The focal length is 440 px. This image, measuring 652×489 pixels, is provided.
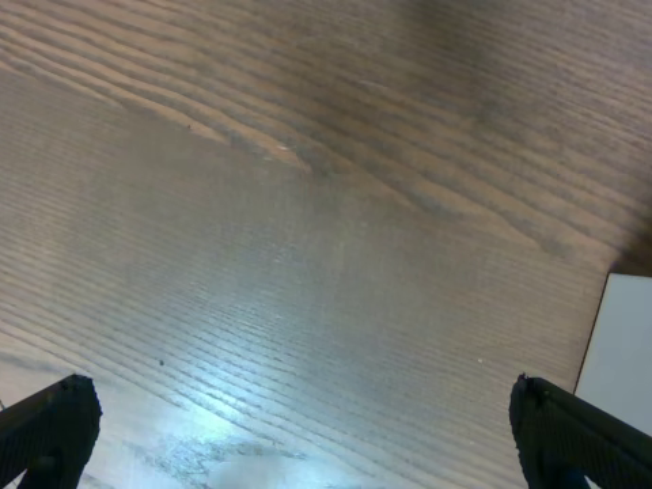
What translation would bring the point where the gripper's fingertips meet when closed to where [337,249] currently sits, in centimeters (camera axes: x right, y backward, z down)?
(1.4, -20.2, -3.1)

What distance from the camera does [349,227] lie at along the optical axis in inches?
11.68

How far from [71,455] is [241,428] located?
0.226 meters

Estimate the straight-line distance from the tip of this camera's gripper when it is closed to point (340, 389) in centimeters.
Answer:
21.3

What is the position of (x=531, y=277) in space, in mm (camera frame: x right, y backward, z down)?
(136, -301, 22)

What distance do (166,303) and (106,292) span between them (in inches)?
1.65

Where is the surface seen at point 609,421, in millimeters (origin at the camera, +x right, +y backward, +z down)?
(44, -72, 28)

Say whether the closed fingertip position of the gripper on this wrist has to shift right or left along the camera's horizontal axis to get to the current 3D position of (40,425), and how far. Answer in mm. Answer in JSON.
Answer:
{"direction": "left", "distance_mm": 44}

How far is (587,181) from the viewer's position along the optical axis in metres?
0.302

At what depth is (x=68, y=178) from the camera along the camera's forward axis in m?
0.290

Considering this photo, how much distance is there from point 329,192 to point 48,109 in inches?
7.91

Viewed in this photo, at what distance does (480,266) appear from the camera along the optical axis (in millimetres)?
300

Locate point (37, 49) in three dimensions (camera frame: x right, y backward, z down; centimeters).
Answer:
(-19.9, -28.9, -13.4)

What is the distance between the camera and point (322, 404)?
11.69 inches

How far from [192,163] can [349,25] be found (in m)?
0.141

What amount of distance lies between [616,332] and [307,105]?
239 mm

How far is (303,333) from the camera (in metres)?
0.296

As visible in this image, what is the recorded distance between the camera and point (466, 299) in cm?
30.0

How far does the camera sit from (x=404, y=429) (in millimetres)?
299

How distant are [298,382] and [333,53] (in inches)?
8.73

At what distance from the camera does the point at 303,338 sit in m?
0.296

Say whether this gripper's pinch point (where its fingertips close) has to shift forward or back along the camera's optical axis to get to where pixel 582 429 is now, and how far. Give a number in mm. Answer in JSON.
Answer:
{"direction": "back", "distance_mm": 23}
